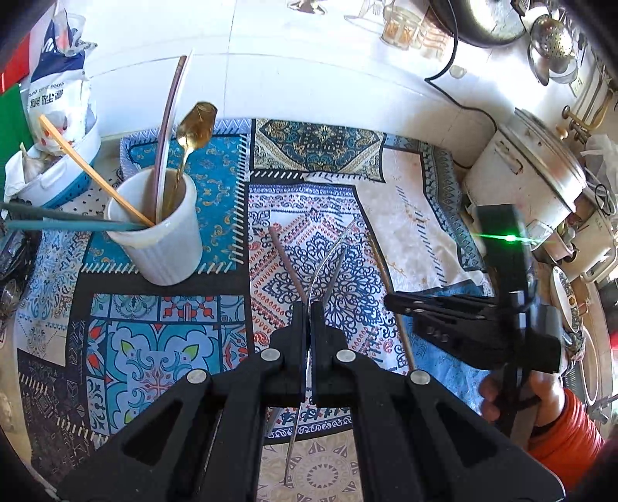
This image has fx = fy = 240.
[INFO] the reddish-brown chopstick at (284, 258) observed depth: 27.3 cm
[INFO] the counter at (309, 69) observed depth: 28.5 cm
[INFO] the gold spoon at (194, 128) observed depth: 16.9 cm
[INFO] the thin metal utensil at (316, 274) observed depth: 27.2 cm
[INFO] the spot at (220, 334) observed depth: 21.1 cm
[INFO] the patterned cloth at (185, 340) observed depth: 19.6 cm
